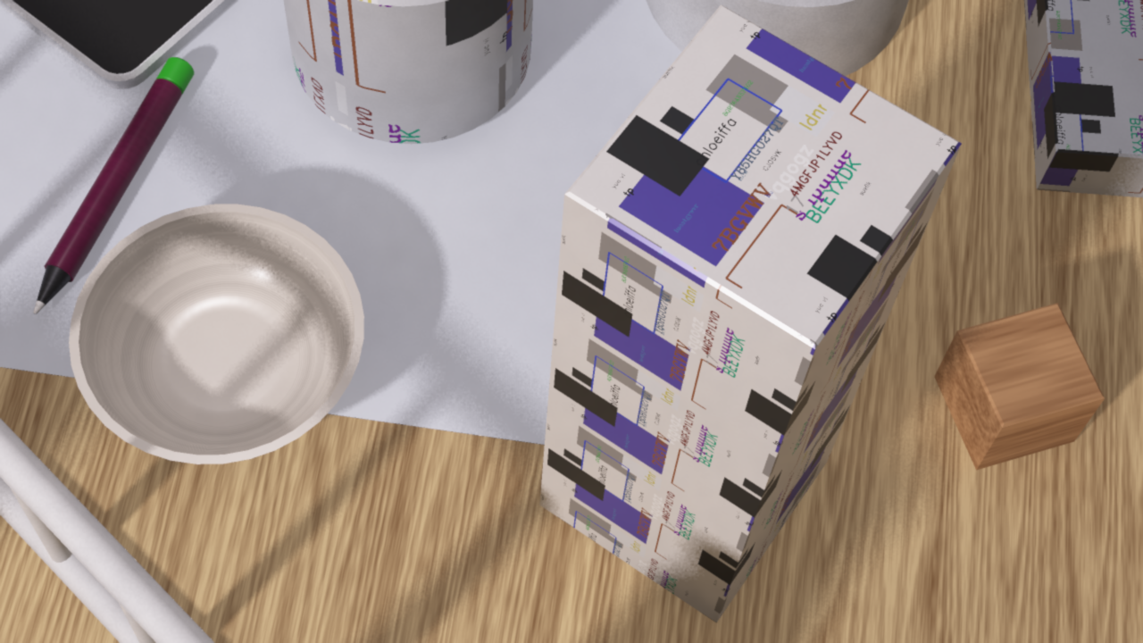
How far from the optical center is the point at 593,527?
0.578 meters

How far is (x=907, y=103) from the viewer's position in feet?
2.199

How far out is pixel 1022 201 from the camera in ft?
2.143

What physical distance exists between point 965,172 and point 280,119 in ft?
0.794

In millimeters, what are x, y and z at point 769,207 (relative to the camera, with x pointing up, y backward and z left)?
(26, -423, -45)

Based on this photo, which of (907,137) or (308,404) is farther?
(308,404)

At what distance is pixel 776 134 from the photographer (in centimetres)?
43.2

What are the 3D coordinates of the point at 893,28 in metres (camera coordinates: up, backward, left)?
(0.106, -0.672, -0.116)

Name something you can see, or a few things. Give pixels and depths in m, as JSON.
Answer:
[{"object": "bowl", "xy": [216, 334], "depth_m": 0.611}, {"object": "pen", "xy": [114, 179], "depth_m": 0.629}]

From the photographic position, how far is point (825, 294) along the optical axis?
16.27 inches

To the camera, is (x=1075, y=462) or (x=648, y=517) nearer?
(x=648, y=517)

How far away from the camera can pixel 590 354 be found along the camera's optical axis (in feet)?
1.578

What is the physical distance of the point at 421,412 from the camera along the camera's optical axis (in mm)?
606

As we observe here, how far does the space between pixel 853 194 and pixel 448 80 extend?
0.733 ft

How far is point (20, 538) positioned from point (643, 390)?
0.725ft

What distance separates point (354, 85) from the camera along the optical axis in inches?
24.41

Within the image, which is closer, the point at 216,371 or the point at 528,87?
the point at 216,371

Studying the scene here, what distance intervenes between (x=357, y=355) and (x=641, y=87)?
6.13 inches
